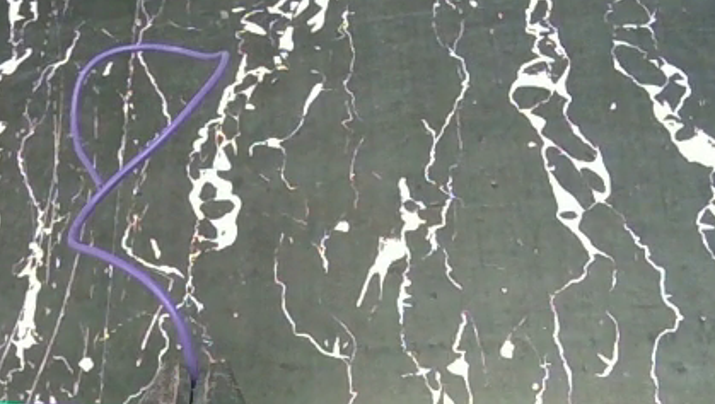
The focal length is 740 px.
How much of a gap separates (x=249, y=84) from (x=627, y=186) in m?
0.18

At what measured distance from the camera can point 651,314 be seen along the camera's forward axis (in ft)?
1.04

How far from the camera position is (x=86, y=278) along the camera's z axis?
34.7 centimetres

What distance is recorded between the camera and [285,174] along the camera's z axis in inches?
14.20

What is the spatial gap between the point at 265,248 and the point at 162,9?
15.9 centimetres

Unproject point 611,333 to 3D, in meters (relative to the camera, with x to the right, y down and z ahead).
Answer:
(0.101, 0.054, 0.315)

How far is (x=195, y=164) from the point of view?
368mm

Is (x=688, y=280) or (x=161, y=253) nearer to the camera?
(x=688, y=280)

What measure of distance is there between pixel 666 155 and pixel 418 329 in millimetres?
130

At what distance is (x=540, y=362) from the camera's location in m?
0.31

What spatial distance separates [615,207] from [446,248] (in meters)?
0.07

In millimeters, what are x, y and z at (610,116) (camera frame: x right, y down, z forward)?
(109, -36, 357)

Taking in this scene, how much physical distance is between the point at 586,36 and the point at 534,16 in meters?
0.03

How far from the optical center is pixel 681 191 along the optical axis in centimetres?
33.9

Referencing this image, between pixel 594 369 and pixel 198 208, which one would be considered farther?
pixel 198 208

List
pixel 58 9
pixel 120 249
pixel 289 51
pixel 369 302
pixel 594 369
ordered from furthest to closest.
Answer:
pixel 58 9 > pixel 289 51 > pixel 120 249 > pixel 369 302 > pixel 594 369

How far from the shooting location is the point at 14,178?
37.5 centimetres

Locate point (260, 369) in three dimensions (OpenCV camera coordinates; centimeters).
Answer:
(-4.3, 7.4, 32.0)

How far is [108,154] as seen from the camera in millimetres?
376

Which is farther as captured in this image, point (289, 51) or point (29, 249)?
point (289, 51)

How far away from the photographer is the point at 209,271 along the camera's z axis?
34.2 cm

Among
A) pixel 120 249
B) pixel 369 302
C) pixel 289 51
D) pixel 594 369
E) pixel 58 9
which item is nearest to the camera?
pixel 594 369
